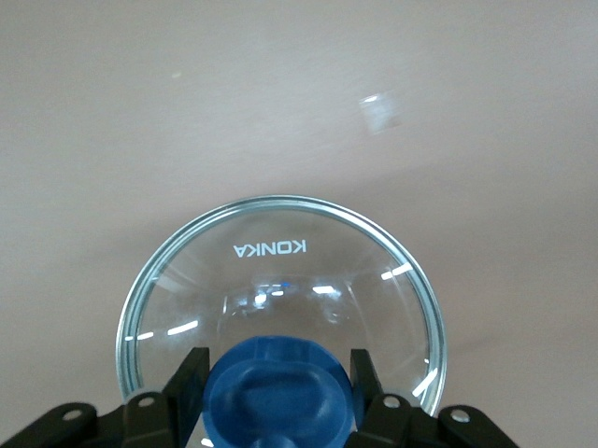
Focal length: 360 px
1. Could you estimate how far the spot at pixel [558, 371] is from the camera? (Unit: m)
About 0.337 meters.
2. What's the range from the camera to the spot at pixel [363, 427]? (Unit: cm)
About 9.5 centimeters.
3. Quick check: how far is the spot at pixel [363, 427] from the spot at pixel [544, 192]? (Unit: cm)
About 29.6 centimeters.
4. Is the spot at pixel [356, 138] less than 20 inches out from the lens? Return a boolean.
True
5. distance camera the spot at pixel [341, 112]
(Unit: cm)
About 28.2 centimeters.
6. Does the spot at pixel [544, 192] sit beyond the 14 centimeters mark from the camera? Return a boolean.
True
